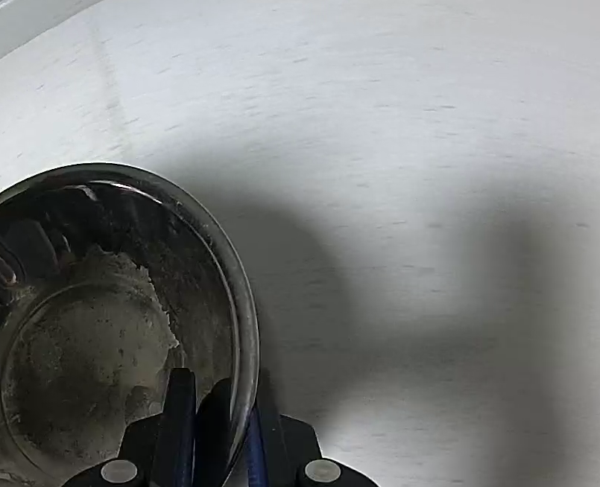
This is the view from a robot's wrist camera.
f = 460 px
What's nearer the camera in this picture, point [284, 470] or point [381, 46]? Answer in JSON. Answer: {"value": "point [284, 470]"}
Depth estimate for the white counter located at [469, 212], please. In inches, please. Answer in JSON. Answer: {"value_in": 9.3}
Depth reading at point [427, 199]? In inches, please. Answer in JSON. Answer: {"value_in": 9.6}
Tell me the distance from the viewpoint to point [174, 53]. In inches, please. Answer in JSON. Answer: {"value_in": 12.3}
